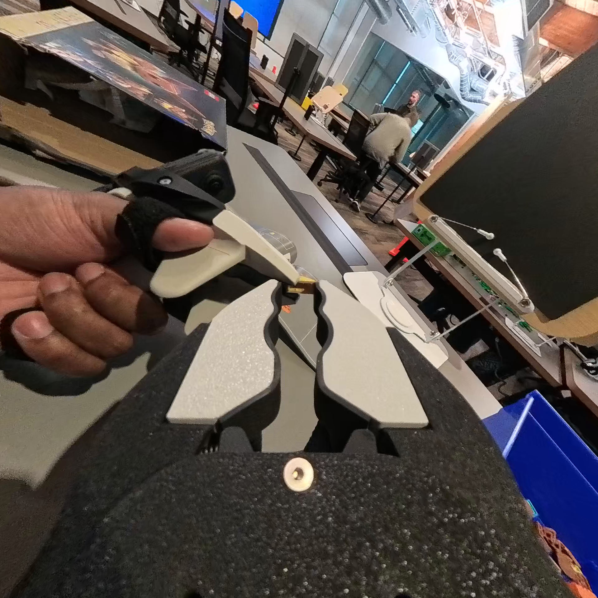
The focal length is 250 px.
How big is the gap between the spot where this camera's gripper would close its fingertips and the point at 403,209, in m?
4.451

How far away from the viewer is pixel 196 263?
0.421 ft

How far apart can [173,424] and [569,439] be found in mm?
466

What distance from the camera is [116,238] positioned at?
0.443 ft

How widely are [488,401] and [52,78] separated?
0.845 meters

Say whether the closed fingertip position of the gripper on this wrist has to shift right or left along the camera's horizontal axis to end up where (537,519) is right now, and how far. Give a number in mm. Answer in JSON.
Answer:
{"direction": "right", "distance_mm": 303}

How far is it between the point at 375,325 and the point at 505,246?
43.5 centimetres

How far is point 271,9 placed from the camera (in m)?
4.577

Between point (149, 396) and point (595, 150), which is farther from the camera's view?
point (595, 150)

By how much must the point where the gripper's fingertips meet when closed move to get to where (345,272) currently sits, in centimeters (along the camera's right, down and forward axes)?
(9.3, -4.5, 35.4)

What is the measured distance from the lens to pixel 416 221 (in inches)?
161.07

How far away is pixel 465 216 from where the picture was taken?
430 millimetres

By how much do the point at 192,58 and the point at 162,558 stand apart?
518.2 cm

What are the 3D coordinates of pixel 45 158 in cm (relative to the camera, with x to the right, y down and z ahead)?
(-29.2, -16.2, 28.9)

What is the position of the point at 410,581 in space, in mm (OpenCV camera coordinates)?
(17, 43, 38)

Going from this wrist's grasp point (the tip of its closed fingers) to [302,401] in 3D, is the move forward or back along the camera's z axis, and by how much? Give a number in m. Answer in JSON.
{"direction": "forward", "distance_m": 0.116}

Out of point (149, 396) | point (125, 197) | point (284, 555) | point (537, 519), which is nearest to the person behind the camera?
point (284, 555)

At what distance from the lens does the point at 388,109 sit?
369.7 centimetres

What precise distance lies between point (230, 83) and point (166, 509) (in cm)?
273.4

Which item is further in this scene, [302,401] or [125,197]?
[302,401]

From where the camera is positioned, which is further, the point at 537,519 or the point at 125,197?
the point at 537,519

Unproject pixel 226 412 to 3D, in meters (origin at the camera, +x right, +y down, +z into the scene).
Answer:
(-0.019, 0.029, 0.065)

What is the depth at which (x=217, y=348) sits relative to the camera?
0.084 metres

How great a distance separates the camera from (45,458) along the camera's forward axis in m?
0.147

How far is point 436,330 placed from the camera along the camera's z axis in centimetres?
53.8

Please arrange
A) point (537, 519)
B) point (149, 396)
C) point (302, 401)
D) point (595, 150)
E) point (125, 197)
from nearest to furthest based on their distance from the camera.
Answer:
point (149, 396) → point (125, 197) → point (302, 401) → point (537, 519) → point (595, 150)

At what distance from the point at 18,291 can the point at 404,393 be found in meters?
0.185
